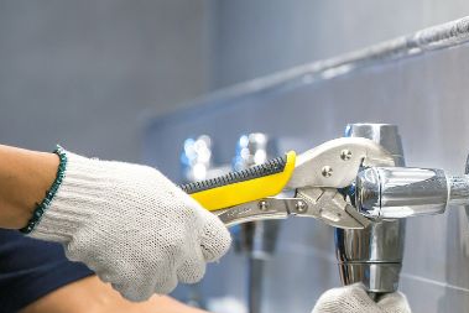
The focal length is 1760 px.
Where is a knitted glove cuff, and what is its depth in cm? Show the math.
Pixel: (73, 199)
Opposite edges: (47, 240), (98, 161)
Size in pixels = sqrt((98 - 47)^2 + (240 - 161)^2) = 94 px
Actual size ≈ 6.7 cm
Distance from the camera = focal length * actual size / size in pixels = 1760 * 6.7 / 94 = 125.4 cm
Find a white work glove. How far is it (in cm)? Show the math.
Pixel: (131, 227)
Opposite edges: (55, 197), (218, 259)
Size in pixels = sqrt((218 - 55)^2 + (259 - 197)^2) = 174 px
Actual size ≈ 12.4 cm
Distance from the camera = focal length * actual size / size in pixels = 1760 * 12.4 / 174 = 125.4 cm
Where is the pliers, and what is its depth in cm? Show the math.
Pixel: (295, 184)
Opposite edges: (198, 202), (394, 165)
Size in pixels = sqrt((394 - 198)^2 + (202 - 165)^2) = 199 px
Actual size ≈ 14.3 cm
Distance from the camera = focal length * actual size / size in pixels = 1760 * 14.3 / 199 = 126.5 cm
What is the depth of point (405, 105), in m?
1.486
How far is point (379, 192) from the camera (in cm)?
125.7
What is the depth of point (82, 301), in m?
1.591
